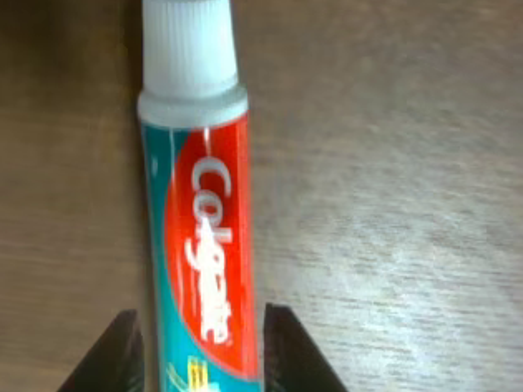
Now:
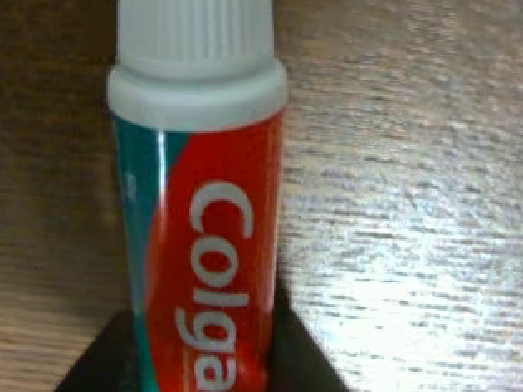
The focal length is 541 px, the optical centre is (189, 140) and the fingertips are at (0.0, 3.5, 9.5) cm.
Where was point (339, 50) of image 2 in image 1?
[296, 80]
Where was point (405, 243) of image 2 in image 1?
[344, 211]
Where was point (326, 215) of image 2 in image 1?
[289, 190]
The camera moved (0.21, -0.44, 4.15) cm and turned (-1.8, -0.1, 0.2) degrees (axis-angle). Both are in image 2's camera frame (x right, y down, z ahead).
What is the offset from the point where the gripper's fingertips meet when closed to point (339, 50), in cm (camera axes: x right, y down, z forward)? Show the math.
In image 1: (296, 80)
Lens distortion: small
Without the rotation = (296, 80) rotated by (1.8, 0.1, -0.2) degrees = (297, 62)
Shift in x = 297 - 339 = -42 px
Pixels from centre = 297 - 189 = 108 px
Depth = (focal length * move right - pixels from centre * move ahead) / shift = (541 * 0.21 - 108 * 4.15) / (-42) = (113.61 - 448.2) / (-42) = -334.59 / (-42) = 8.0 cm
Right of the camera = (x - centre x) * depth / focal length = (339 - 189) * 8.0 / 541 = 2.2 cm
Down from the camera = (y - centre y) * depth / focal length = (50 - 140) * 8.0 / 541 = -1.3 cm
Offset = (right, down, depth) - fingertips = (2.2, -1.3, 8.0) - (0.0, 3.5, 9.5) = (2.2, -4.8, -1.5) cm
Between the fingers? no
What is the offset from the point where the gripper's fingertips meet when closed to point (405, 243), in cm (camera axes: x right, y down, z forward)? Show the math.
In image 1: (344, 211)
Lens distortion: small
Without the rotation = (344, 211) rotated by (1.8, 0.1, -0.2) degrees = (345, 193)
Shift in x = 345 - 405 = -60 px
Pixels from centre = 345 - 189 = 156 px
Depth = (focal length * move right - pixels from centre * move ahead) / shift = (541 * 0.21 - 156 * 4.15) / (-60) = (113.61 - 647.4) / (-60) = -533.79 / (-60) = 8.9 cm
Right of the camera = (x - centre x) * depth / focal length = (405 - 189) * 8.9 / 541 = 3.6 cm
Down from the camera = (y - centre y) * depth / focal length = (243 - 140) * 8.9 / 541 = 1.7 cm
Offset = (right, down, depth) - fingertips = (3.6, 1.7, 8.9) - (0.0, 3.5, 9.5) = (3.6, -1.8, -0.6) cm
Between the fingers? no
